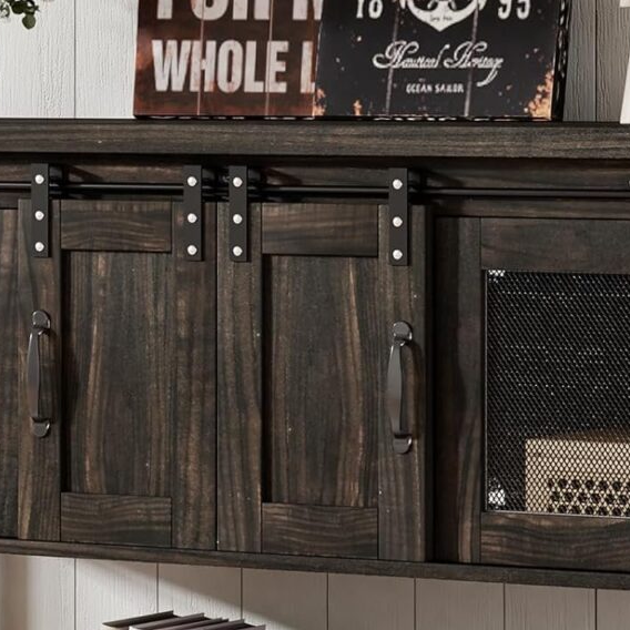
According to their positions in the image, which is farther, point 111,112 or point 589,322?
point 111,112

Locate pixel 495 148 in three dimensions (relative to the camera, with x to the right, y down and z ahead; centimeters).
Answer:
(22, -20, 500)

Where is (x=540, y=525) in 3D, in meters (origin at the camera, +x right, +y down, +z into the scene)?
(0.27, 0.25, 5.04)

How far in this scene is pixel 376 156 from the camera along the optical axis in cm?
515

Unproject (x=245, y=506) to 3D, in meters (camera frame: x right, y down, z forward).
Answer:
(-0.09, 0.24, 5.29)

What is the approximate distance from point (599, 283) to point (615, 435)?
0.60 ft

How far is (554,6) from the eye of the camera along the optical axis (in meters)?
5.52

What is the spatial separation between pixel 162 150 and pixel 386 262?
0.34 meters

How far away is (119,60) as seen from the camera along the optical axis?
6.16m

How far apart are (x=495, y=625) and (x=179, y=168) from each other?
935 mm

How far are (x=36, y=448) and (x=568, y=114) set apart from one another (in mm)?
901

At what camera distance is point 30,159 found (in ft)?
17.9

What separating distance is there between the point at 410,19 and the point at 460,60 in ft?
0.37

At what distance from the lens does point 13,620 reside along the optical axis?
637 cm

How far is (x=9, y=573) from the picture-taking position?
638cm

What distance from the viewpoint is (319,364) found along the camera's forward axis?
5226mm

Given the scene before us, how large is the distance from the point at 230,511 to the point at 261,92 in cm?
80

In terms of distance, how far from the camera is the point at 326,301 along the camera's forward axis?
522 centimetres

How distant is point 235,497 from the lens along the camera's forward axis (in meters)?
5.30
